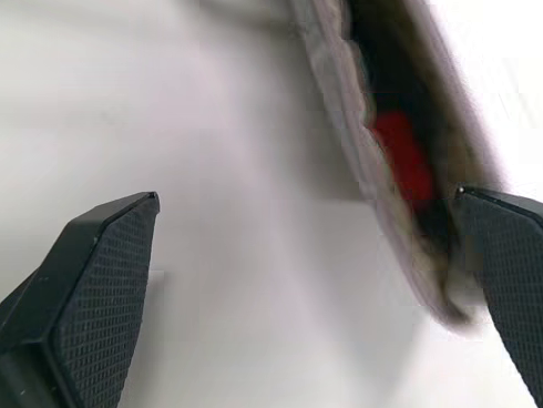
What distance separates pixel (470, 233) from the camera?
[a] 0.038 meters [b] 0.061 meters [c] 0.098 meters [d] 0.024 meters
[c]
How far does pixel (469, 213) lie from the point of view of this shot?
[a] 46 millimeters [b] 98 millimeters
[b]
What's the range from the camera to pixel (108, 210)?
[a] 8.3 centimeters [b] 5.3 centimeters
[a]
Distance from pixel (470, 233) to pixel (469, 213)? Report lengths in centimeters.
0.4 centimeters
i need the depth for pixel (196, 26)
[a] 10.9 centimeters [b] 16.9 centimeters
[b]
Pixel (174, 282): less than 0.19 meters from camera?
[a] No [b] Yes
[b]
